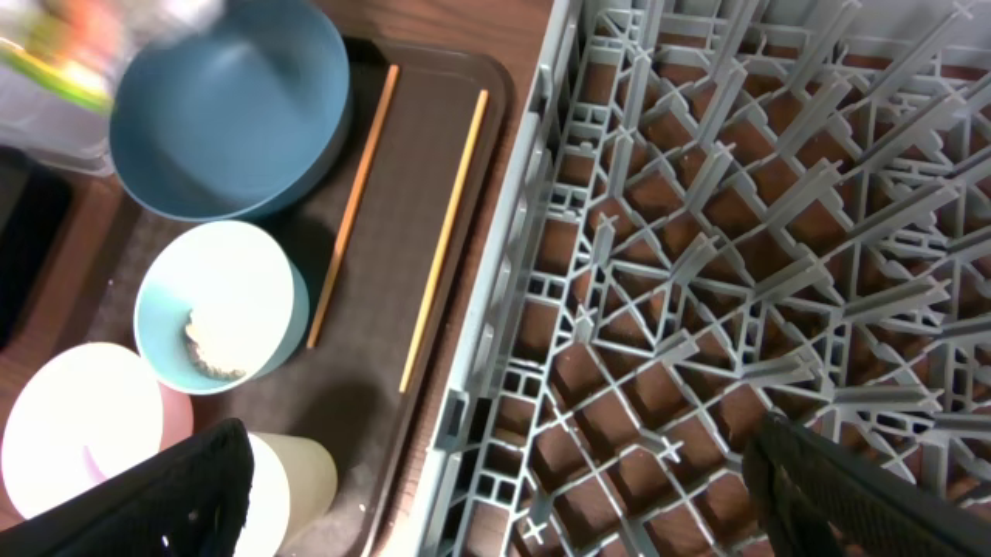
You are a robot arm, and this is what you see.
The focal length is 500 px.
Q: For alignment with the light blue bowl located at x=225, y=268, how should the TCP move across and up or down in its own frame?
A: 0.201 m left and 0.079 m down.
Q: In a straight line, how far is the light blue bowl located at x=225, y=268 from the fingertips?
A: Around 0.346 m.
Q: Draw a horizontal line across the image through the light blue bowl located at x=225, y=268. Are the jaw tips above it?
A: No.
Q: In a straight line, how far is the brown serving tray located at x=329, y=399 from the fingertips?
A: Around 0.294 m.
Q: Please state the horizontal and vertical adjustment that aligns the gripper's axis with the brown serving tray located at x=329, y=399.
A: 0.117 m left and 0.159 m down.
